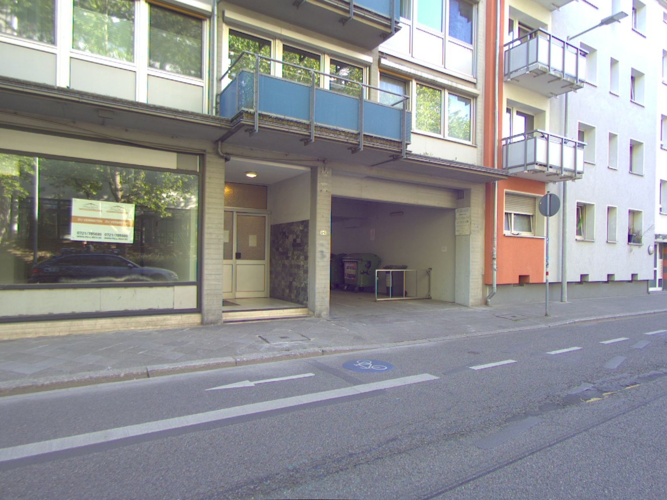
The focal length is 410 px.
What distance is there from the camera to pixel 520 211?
1435cm

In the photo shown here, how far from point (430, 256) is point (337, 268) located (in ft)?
13.9

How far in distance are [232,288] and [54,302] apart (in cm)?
466

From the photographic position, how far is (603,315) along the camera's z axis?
11624 millimetres

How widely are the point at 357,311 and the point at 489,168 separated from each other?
5.15 meters

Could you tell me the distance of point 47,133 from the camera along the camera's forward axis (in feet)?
21.8

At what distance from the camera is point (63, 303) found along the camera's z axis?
684 cm

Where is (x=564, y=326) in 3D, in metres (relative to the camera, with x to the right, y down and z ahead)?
(5.15, 1.66, 9.42)

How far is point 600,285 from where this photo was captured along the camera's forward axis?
651 inches

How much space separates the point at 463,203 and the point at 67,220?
33.3 feet

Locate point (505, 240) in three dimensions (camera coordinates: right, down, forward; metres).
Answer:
(5.31, -0.28, 13.01)

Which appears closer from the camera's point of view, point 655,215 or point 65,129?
point 65,129

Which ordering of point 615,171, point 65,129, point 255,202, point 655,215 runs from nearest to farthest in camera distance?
point 65,129 → point 255,202 → point 615,171 → point 655,215

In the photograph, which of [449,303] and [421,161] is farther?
[449,303]

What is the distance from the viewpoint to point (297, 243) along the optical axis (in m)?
10.1

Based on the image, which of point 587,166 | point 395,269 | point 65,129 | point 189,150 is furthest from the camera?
point 587,166

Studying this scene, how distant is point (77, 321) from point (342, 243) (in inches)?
479

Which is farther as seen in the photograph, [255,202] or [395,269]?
[395,269]

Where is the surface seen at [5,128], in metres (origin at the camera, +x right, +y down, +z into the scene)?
(-5.27, -1.86, 6.36)

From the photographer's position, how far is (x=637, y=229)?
17728 millimetres

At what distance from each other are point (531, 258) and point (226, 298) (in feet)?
32.1

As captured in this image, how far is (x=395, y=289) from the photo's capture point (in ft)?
47.3

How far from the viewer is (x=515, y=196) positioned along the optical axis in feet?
45.2
